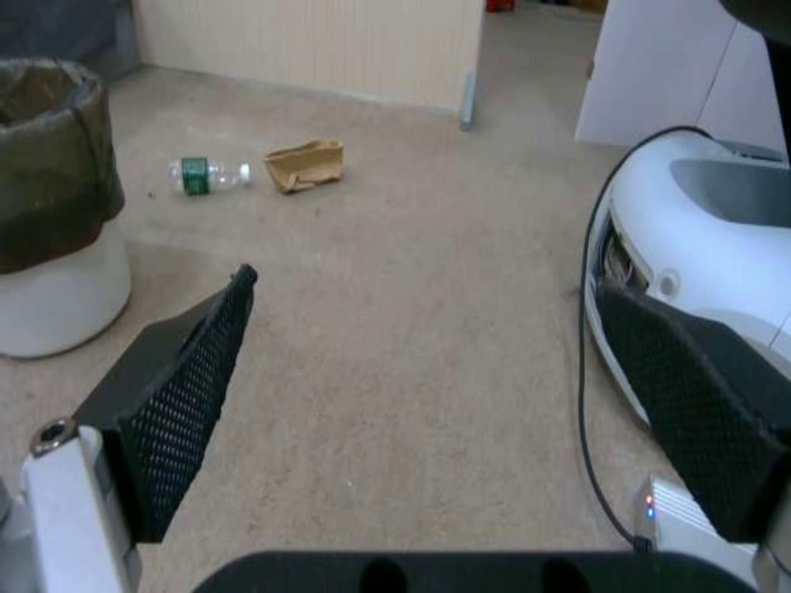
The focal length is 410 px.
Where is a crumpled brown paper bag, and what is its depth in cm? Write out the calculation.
Pixel: (306, 165)
Endpoints: (270, 175), (343, 156)
Span in pixels = √((343 − 270)² + (175 − 156)²) = 75 px
Physical span ≈ 18.5 cm
Distance from the camera = focal length × physical span / span in pixels = 410 × 18.5 / 75 = 101.1 cm
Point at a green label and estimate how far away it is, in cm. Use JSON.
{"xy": [205, 175], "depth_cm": 91.1}
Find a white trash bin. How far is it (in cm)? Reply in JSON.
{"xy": [53, 213], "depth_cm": 50.9}
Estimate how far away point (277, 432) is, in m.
0.538
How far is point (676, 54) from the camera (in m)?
1.254
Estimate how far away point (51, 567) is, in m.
0.052
